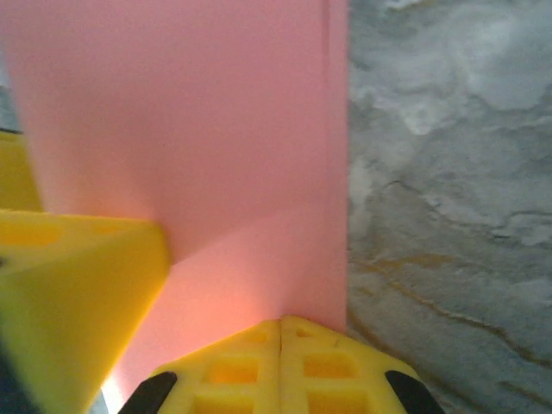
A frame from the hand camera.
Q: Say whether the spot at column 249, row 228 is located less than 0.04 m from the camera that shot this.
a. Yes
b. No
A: b
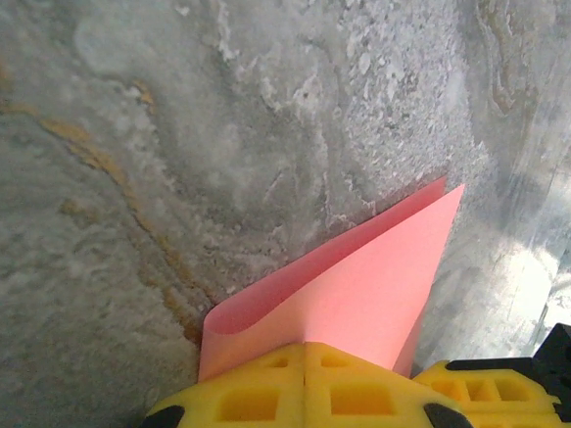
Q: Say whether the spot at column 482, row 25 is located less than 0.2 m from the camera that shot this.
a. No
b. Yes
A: b
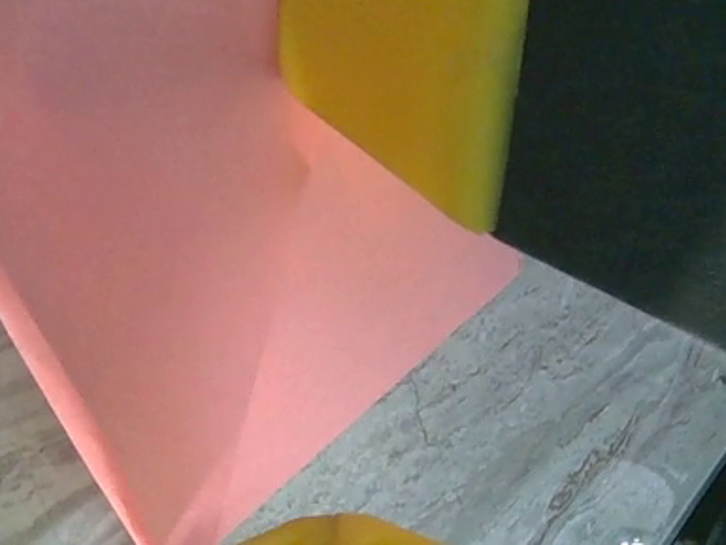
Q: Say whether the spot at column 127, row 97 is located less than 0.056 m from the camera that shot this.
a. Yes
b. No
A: b
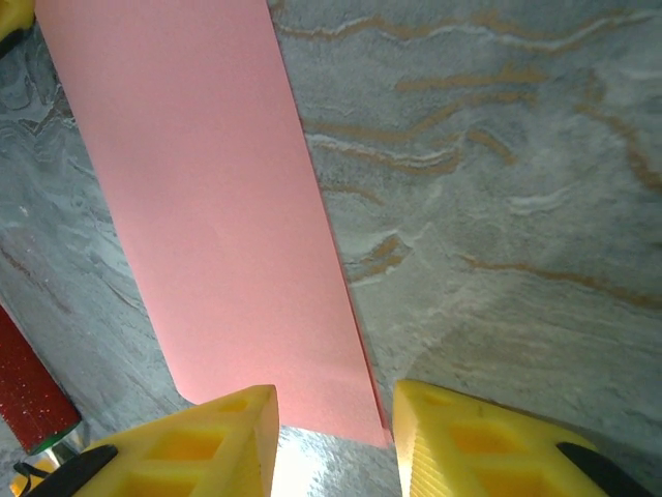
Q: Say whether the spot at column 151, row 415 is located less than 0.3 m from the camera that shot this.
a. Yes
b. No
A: a
